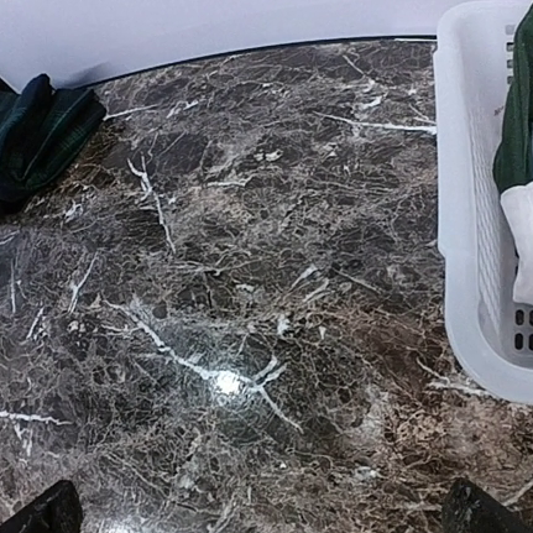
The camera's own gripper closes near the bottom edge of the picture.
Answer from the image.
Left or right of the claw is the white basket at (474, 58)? right
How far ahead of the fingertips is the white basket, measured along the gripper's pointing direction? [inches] 8.4
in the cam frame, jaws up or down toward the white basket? up
